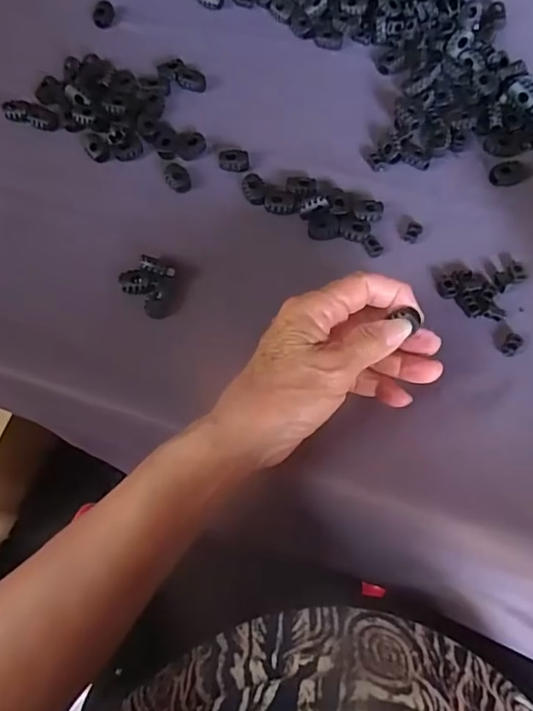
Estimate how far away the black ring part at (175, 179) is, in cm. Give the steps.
Edges: (177, 163), (177, 192)
True size ≈ 2.2 cm
Size in pixels = 192 − 163 = 29 px
Focal length ≈ 520 px
Distance = focal length × true size ÷ size in pixels = 520 × 2.2 ÷ 29 = 39.4 cm
